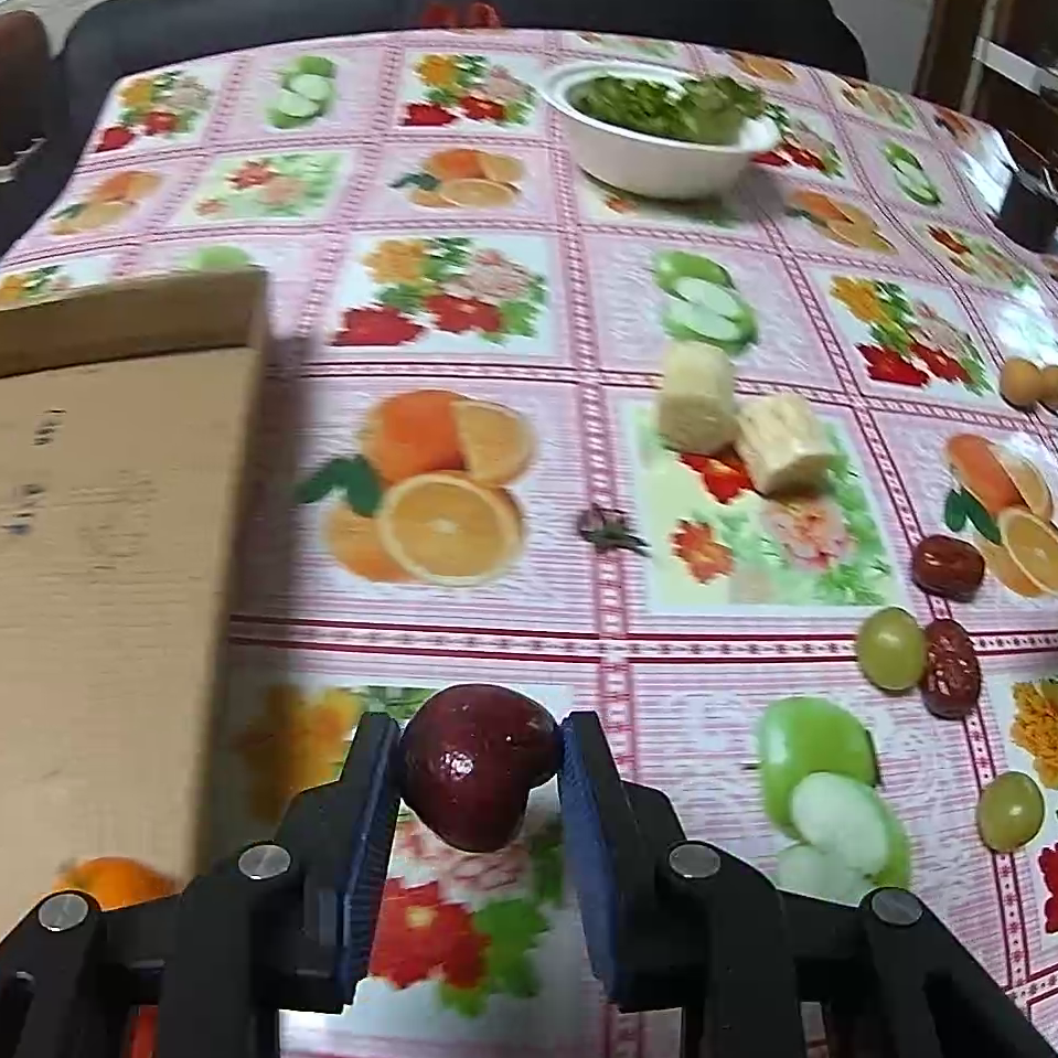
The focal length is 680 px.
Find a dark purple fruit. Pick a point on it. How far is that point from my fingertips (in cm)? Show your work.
Where the fingertips would meet: at (476, 735), depth ~ 13.1 cm
Dark purple fruit: at (477, 747), depth ~ 10.8 cm
Ahead = object depth - fingertip depth = 10.8 - 13.1 = -2.3 cm
Right of the fingertips ~ 0.0 cm
Down from the fingertips ~ -0.4 cm
Straight-line distance = sqrt(ahead**2 + right**2 + down**2) = sqrt((-2.3)**2 + 0.0**2 + (-0.4)**2) = 2.3 cm
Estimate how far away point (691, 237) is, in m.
0.331
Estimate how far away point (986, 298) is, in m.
0.319
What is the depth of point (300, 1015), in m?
0.133
